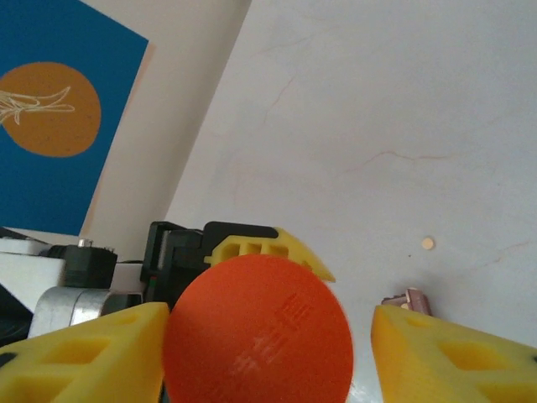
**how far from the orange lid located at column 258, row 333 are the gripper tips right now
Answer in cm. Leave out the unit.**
1.2

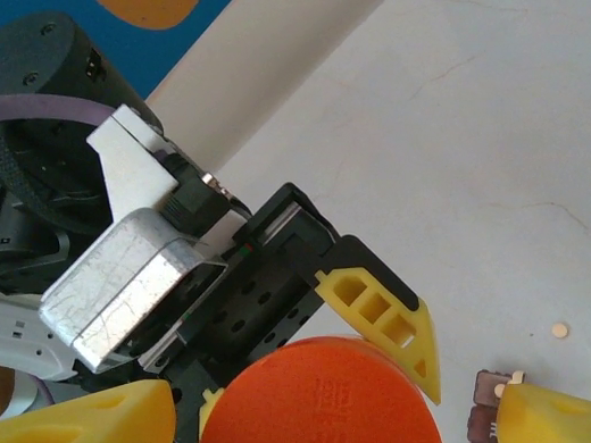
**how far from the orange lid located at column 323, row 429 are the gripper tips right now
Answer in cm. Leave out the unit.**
0.8

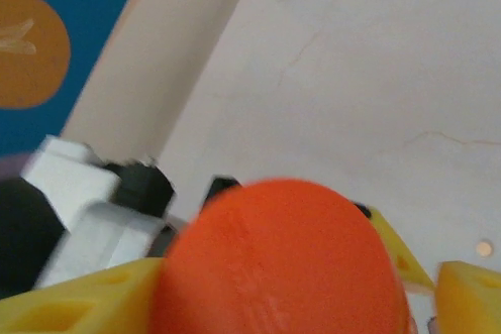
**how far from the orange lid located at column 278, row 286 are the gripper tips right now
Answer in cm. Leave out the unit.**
2.5

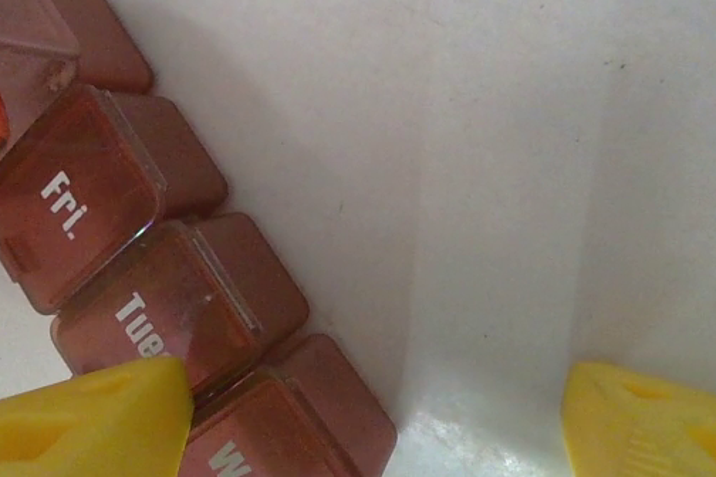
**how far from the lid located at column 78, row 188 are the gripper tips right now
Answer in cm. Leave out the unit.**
6.2

